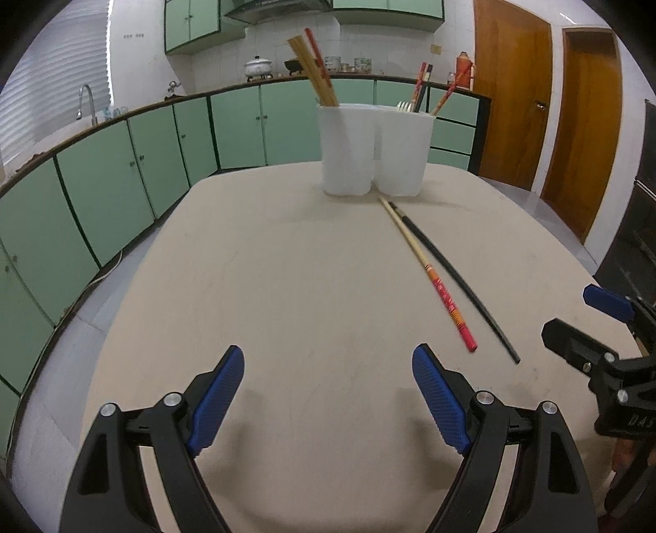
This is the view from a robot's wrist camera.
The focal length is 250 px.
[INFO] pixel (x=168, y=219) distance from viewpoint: 0.300 m.
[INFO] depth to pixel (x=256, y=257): 0.228 m.
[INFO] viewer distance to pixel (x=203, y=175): 1.713 m.
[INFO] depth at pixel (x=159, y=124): 1.088 m.
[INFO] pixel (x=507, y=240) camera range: 0.253 m.
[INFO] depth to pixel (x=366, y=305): 0.184 m.
